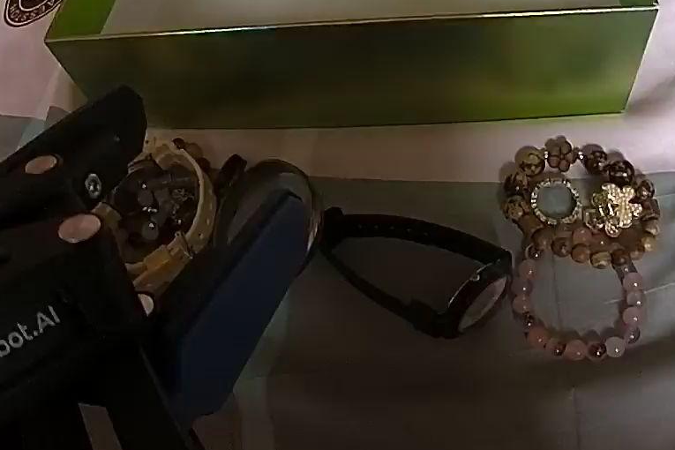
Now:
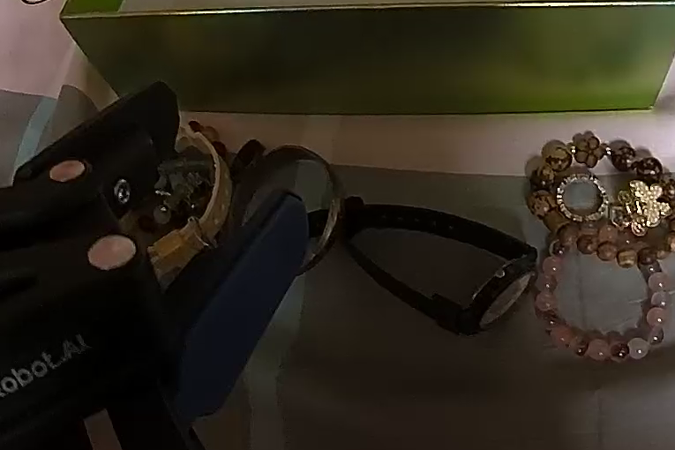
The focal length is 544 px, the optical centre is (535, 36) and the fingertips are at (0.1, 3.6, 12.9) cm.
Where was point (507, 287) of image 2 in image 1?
[483, 291]
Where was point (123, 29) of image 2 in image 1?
[107, 51]
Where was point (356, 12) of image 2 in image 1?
[333, 28]
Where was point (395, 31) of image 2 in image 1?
[367, 44]
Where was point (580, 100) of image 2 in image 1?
[551, 106]
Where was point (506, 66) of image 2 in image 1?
[479, 76]
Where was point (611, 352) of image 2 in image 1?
[589, 352]
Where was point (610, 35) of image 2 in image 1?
[579, 42]
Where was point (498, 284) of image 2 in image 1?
[474, 288]
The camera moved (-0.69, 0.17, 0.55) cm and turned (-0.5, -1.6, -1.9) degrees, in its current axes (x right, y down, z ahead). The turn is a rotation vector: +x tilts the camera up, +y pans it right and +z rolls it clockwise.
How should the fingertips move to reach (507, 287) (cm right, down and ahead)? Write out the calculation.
Match in image 1: (483, 291)
Lens distortion: too large to triangulate
Depth by eye ≈ 18.7 cm
Right of the camera ≈ -1.0 cm
Down from the camera ≈ 9.4 cm
Offset = (right, down, depth) − fingertips = (-1.0, 9.4, 18.7) − (0.1, 3.6, 12.9) = (-1.1, 5.8, 5.8) cm
Between the fingers? no
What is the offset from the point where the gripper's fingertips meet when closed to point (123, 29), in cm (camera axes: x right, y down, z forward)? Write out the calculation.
Match in image 1: (107, 51)
Lens distortion: too large to triangulate
Depth by eye ≈ 17.7 cm
Right of the camera ≈ -17.0 cm
Down from the camera ≈ -0.3 cm
Offset = (right, down, depth) − fingertips = (-17.0, -0.3, 17.7) − (0.1, 3.6, 12.9) = (-17.1, -3.9, 4.8) cm
Between the fingers? no
